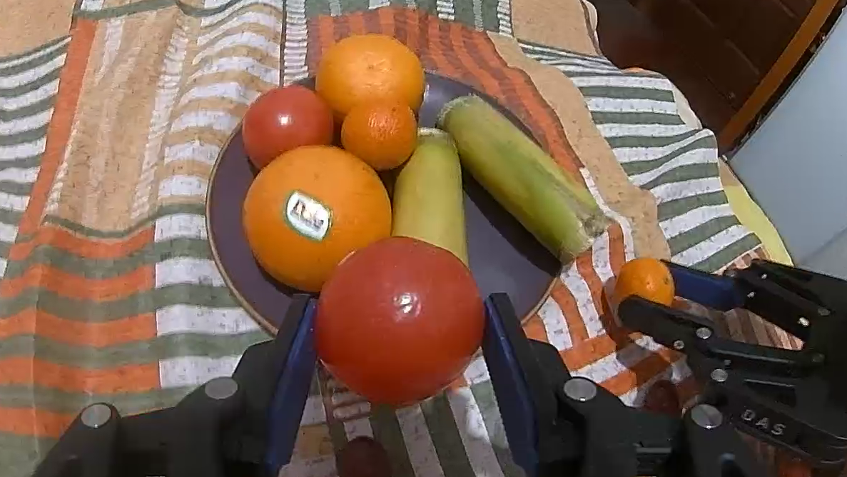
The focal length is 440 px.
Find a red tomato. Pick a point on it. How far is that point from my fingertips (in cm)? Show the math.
Where the fingertips would meet: at (403, 308), depth: about 13.1 cm
Red tomato: at (399, 324), depth: about 9.7 cm
Forward = object depth - fingertip depth = 9.7 - 13.1 = -3.4 cm
Right of the fingertips: about -0.1 cm
Down from the fingertips: about -0.5 cm
Straight-line distance = sqrt(forward^2 + right^2 + down^2) = sqrt((-3.4)^2 + (-0.1)^2 + (-0.5)^2) = 3.4 cm
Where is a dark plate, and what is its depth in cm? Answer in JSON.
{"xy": [506, 260], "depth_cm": 21.9}
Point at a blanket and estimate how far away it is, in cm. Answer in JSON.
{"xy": [63, 108], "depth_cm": 23.4}
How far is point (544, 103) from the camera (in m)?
0.304
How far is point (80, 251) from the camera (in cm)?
18.6
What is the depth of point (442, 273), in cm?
10.7
